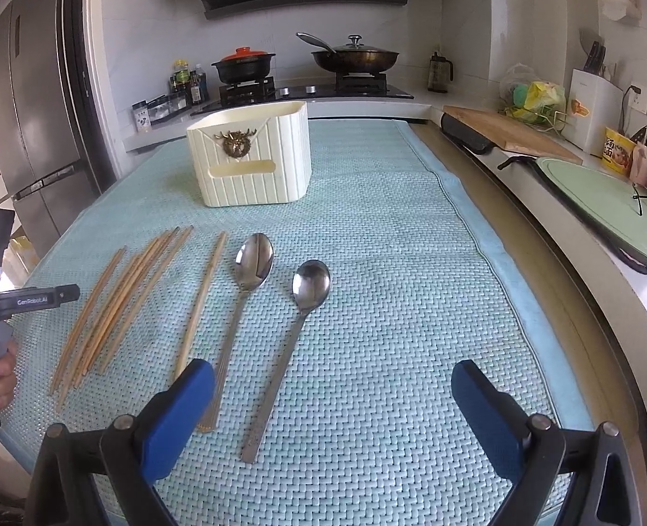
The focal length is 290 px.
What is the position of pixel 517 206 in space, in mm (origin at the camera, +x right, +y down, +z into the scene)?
(312, -95, 383)

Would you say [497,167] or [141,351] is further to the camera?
[497,167]

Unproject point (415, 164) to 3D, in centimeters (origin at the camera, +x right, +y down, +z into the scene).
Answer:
(17.2, -18.8, 50.3)

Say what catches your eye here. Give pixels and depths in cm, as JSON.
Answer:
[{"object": "lone chopstick", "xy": [201, 303], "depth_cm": 25.7}, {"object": "cream utensil holder", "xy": [252, 158], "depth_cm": 35.4}]

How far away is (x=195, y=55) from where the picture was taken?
1034 mm

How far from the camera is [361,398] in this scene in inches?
7.30

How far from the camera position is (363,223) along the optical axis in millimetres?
354

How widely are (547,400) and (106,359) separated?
1.284ft

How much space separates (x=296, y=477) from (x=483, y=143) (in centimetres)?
56.0

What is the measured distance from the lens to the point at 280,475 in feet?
0.472

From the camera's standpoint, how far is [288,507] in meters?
0.127

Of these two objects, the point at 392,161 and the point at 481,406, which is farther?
the point at 392,161

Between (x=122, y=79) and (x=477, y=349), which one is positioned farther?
(x=122, y=79)

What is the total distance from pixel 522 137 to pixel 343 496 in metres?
0.624

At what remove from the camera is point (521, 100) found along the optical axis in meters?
0.607

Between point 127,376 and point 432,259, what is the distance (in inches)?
12.68

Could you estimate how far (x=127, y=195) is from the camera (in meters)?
0.508

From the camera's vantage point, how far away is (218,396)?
7.44 inches
